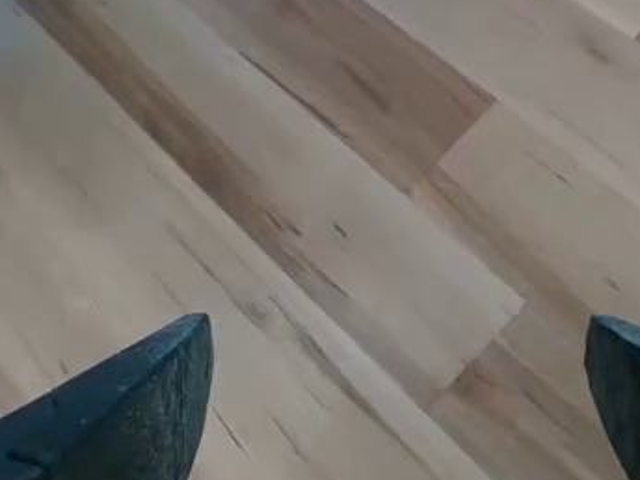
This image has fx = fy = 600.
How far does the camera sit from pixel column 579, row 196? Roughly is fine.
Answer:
18 cm.
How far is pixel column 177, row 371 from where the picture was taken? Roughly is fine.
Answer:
9 cm.
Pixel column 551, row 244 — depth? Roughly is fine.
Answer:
18 cm.
